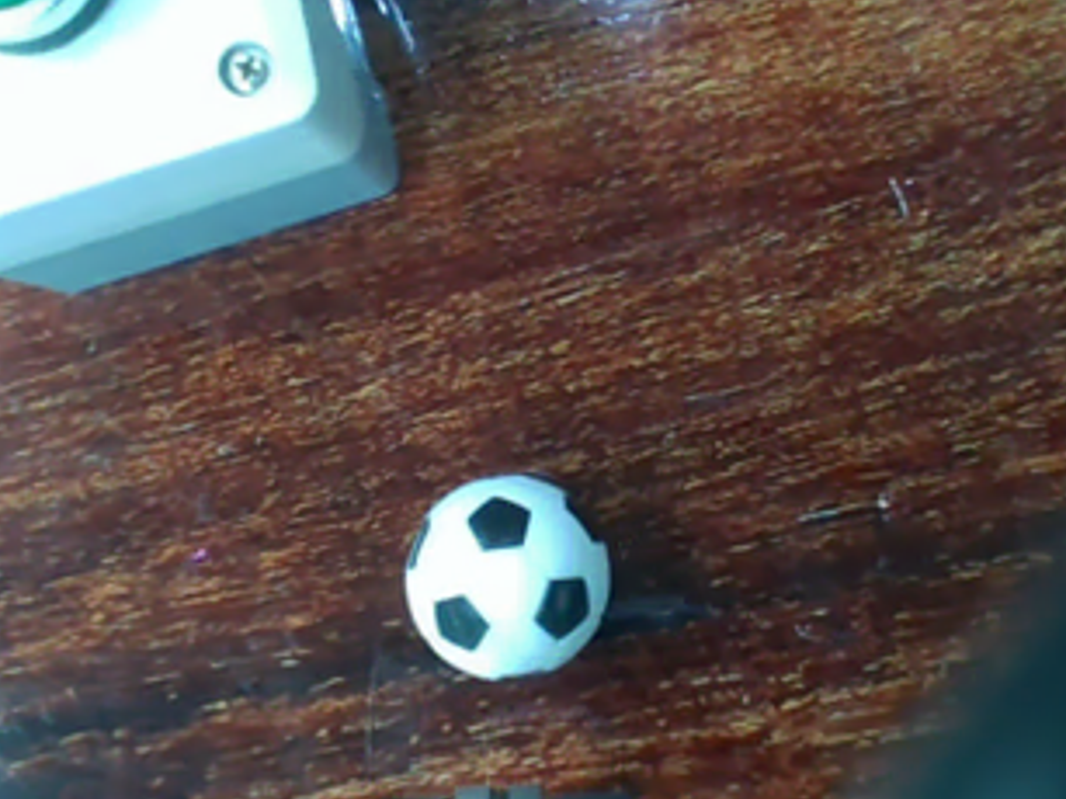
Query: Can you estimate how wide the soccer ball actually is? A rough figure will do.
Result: 34 mm
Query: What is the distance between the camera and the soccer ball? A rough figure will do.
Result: 260 mm
